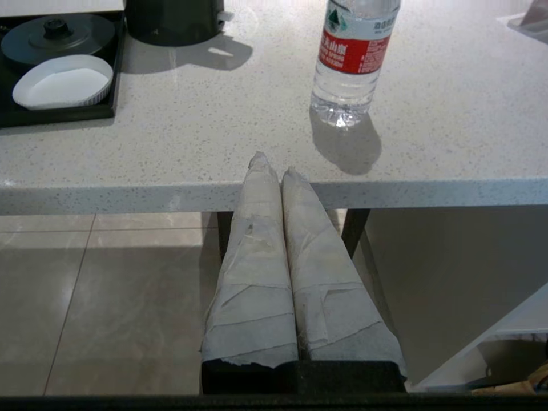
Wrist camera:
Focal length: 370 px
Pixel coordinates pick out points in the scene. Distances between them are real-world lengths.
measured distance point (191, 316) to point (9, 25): 35 inches
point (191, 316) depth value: 44 inches
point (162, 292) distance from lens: 46 inches
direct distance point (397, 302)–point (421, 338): 5 inches
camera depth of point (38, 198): 12 inches
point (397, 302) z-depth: 41 inches
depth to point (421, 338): 37 inches
